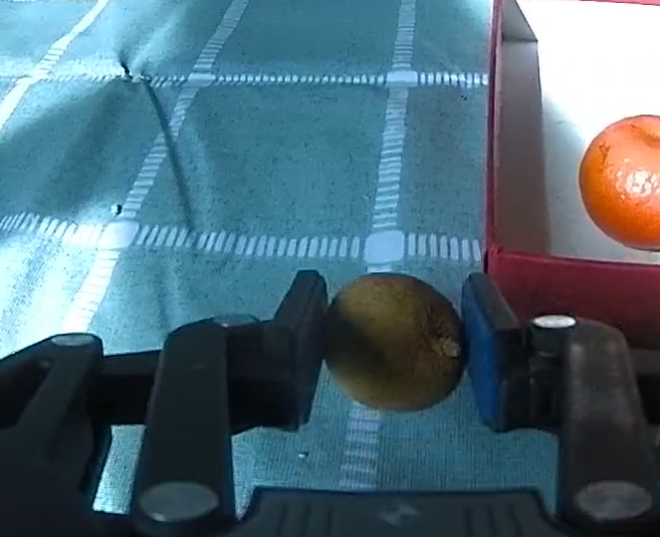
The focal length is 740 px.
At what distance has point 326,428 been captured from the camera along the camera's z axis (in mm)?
189

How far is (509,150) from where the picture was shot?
0.261 m

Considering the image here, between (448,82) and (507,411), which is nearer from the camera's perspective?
(507,411)

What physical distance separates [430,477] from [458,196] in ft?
0.356

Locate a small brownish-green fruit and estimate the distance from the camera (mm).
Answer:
(395, 340), 140 mm

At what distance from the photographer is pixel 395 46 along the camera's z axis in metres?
0.330

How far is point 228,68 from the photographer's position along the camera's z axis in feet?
1.067

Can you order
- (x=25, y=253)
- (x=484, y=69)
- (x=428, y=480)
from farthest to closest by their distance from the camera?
(x=484, y=69), (x=25, y=253), (x=428, y=480)

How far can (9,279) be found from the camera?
0.768 feet

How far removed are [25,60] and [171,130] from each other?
0.117 metres

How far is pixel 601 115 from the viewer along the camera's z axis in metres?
0.273

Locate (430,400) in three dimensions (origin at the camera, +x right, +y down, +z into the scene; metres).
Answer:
(0.019, 0.026, 0.145)

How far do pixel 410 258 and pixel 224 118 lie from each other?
0.364 ft

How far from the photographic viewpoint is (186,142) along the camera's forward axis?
0.285 metres

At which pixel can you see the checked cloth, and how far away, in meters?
(20,96), 0.322 meters

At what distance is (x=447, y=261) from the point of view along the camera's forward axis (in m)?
0.228

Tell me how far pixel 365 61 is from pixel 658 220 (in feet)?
0.539

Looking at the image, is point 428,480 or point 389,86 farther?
point 389,86

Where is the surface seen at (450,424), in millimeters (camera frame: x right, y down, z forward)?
(30, 41, 186)
